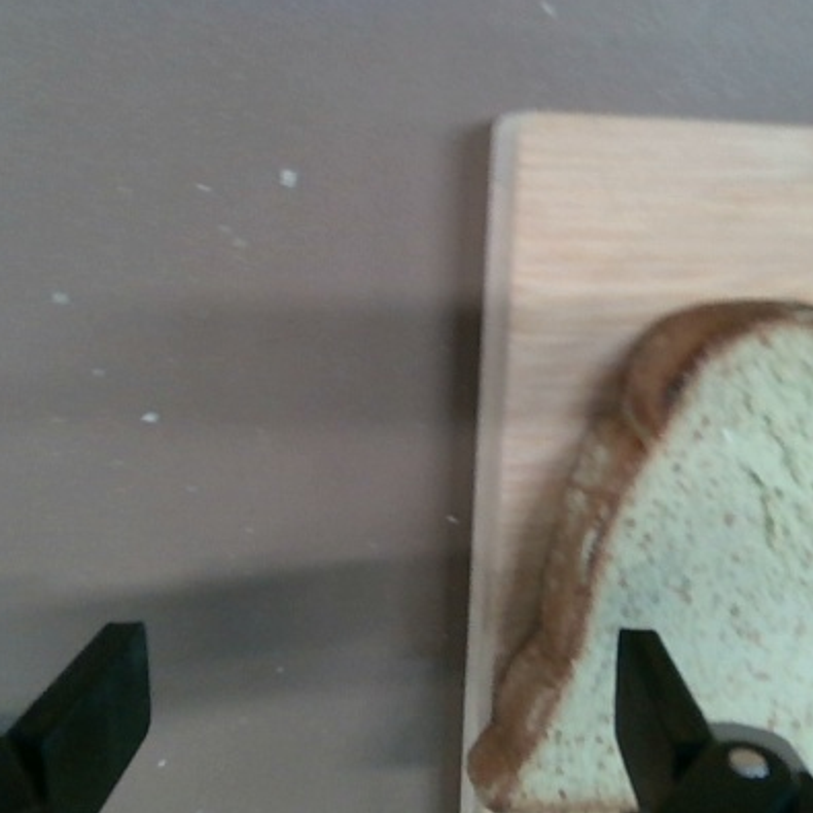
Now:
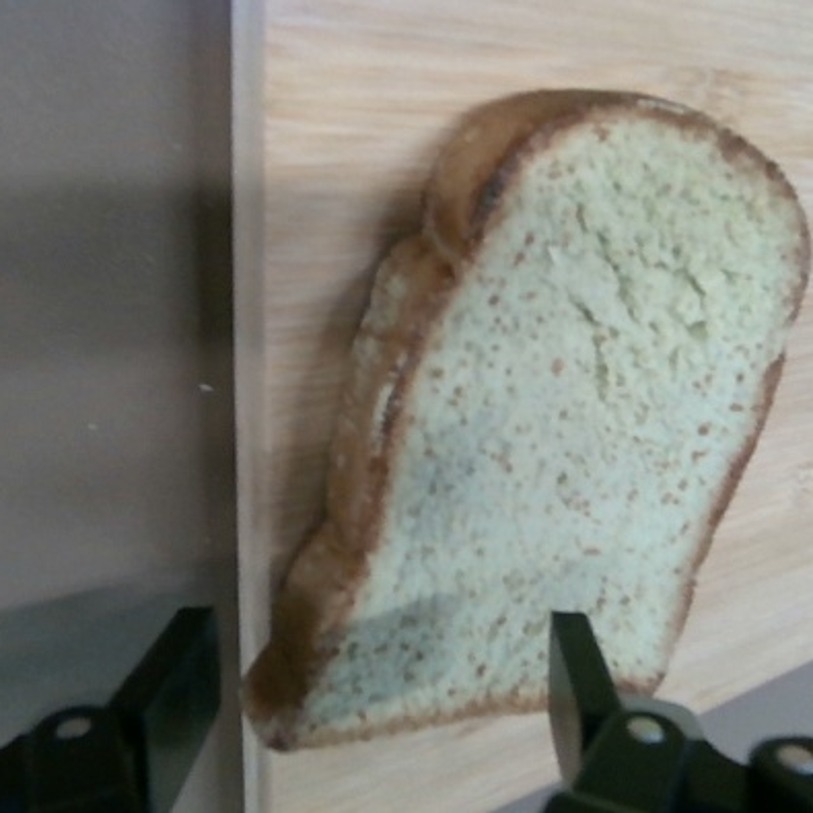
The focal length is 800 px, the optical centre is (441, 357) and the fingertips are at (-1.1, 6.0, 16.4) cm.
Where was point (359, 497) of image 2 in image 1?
[567, 614]
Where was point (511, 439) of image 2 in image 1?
[690, 576]
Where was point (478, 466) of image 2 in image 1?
[663, 596]
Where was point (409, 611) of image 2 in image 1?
[603, 710]
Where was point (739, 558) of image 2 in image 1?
out of view
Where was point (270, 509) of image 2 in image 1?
[497, 617]
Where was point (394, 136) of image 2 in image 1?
[602, 341]
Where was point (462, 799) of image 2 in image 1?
out of view
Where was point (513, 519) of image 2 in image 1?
[691, 642]
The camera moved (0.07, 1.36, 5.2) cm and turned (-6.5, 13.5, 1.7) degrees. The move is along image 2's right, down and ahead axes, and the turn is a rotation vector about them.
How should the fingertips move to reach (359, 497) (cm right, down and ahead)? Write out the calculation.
Same point in image 1: (567, 614)
Lens distortion: small
Without the rotation = (567, 614) rotated by (6.5, -13.5, -1.7) degrees = (382, 514)
Shift in x = 382 - 359 = 23 px
Pixels from centre = 382 - 441 = -59 px
Depth = (focal length × move right - pixels from centre × move ahead) / shift = (800 × 0.07 - (-59) × 5.2) / 23 = (56 - (-306.8)) / 23 = 362.8 / 23 = 15.8 cm
Right of the camera = (x - centre x) × depth / focal length = (359 - 441) × 15.8 / 800 = -1.6 cm
Down from the camera = (y - centre y) × depth / focal length = (497 - 357) × 15.8 / 800 = 2.8 cm
Offset = (right, down, depth) - fingertips = (-1.6, 2.8, 15.8) - (-1.1, 6.0, 16.4) = (-0.5, -3.2, -0.6) cm
If I closed now, would that point be between the fingertips? no
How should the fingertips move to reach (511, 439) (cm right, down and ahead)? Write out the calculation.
Same point in image 1: (690, 576)
Lens distortion: small
Without the rotation = (690, 576) rotated by (6.5, -13.5, -1.7) degrees = (495, 469)
Shift in y = 469 - 439 = 30 px
Pixels from centre = 469 - 357 = 112 px
Depth = (focal length × move down - pixels from centre × move ahead) / shift = (800 × 1.36 - 112 × 5.2) / 30 = (1088 - 582.4) / 30 = 505.6 / 30 = 16.9 cm
Right of the camera = (x - centre x) × depth / focal length = (511 - 441) × 16.9 / 800 = 1.5 cm
Down from the camera = (y - centre y) × depth / focal length = (439 - 357) × 16.9 / 800 = 1.7 cm
Offset = (right, down, depth) - fingertips = (1.5, 1.7, 16.9) - (-1.1, 6.0, 16.4) = (2.6, -4.3, 0.5) cm
If I closed now, would that point be between the fingertips? no
